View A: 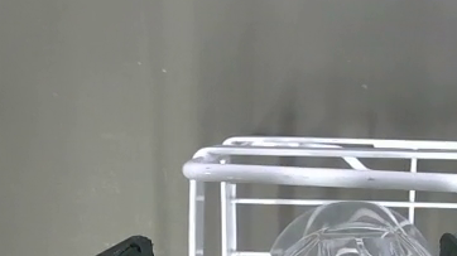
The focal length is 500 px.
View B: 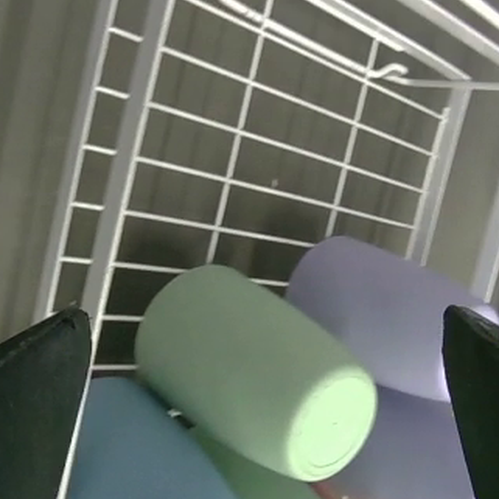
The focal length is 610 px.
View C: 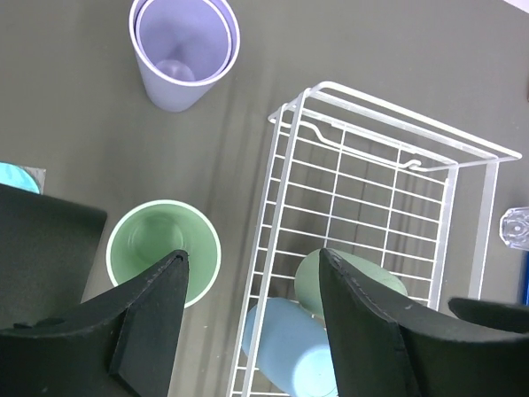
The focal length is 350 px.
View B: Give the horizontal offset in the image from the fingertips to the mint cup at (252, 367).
Measured sideways from the fingers, the position of the mint cup at (252, 367) is 0.4 centimeters to the left.

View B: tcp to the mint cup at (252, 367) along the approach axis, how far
For the fingertips to be even with the mint cup at (252, 367), the arm must advance 4.2 centimeters.

